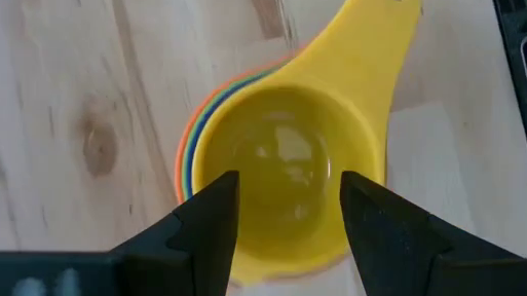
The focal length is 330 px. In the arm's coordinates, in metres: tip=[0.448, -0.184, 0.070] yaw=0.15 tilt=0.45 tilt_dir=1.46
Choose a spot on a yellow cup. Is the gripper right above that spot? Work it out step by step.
Yellow cup: pixel (297, 130)
Spot straight below the gripper: (281, 181)
Offset right in the image ~ 0.006 m
Offset up in the image ~ 0.021 m
Image right, in the arm's axes = (cos(yaw), sin(yaw)) = (cos(0.15), sin(0.15)) = (0.989, 0.149)
Image up, in the arm's axes = (-sin(yaw), cos(yaw)) = (-0.149, 0.989)
Move = offset right * image right + offset up * image up = 0.006 * (0.989, 0.149) + 0.021 * (-0.149, 0.989) = (0.003, 0.022) m
Target = tip + move = (0.448, -0.184) + (0.003, 0.022) = (0.451, -0.162) m
Length of the move = sqrt(0.003**2 + 0.022**2) = 0.022 m
Lined up (within 0.02 m)? 0.022 >= 0.02, so no
